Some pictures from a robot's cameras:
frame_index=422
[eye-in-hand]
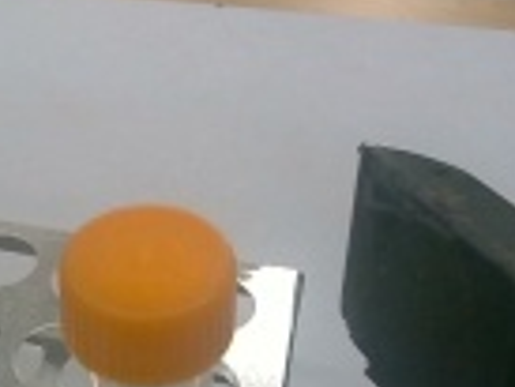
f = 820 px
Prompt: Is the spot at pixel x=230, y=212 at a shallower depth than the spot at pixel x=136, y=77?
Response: yes

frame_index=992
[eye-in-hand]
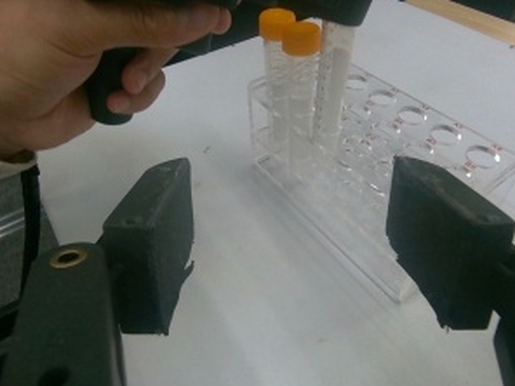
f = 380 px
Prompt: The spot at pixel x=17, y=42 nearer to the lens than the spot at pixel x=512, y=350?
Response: no

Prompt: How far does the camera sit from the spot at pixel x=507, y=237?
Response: 0.073 meters

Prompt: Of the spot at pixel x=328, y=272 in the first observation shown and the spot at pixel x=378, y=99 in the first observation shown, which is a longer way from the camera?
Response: the spot at pixel x=378, y=99 in the first observation shown

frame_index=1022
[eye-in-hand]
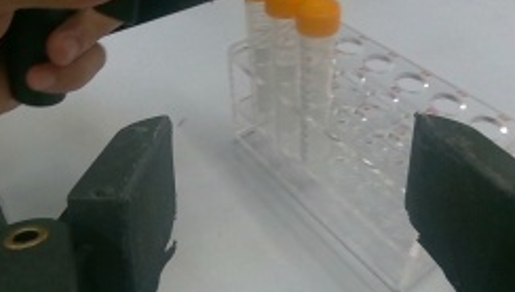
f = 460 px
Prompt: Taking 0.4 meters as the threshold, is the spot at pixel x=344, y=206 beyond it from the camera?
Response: no

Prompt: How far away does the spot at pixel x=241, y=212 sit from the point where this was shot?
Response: 0.277 meters

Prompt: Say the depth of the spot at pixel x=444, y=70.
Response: 0.374 meters

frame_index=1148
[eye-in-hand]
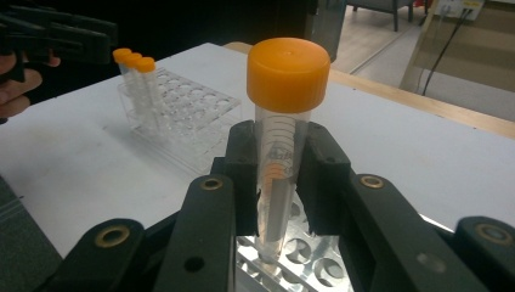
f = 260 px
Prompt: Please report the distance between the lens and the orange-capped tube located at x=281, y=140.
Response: 0.073 meters

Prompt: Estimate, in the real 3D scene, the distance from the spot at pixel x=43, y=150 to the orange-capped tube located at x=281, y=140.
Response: 0.415 meters

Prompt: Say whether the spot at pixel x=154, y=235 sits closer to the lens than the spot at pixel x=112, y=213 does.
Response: yes

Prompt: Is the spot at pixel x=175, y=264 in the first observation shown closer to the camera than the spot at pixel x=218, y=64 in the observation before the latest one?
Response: yes

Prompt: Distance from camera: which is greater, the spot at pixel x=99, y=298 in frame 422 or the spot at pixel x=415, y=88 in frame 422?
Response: the spot at pixel x=415, y=88 in frame 422

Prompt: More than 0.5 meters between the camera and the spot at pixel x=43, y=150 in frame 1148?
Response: no

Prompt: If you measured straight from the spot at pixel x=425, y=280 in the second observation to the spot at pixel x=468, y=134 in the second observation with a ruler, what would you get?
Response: 0.157 meters

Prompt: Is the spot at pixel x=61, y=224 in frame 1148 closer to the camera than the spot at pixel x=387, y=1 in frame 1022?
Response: yes

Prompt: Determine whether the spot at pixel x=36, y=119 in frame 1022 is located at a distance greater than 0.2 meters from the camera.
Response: yes

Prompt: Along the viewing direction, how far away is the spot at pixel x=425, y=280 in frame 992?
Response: 0.090 meters

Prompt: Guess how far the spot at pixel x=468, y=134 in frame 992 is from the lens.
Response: 0.213 meters

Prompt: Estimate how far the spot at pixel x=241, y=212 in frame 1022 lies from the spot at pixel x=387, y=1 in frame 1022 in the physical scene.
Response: 0.297 meters

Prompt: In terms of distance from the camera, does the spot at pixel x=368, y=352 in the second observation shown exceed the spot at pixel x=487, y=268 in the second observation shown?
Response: yes

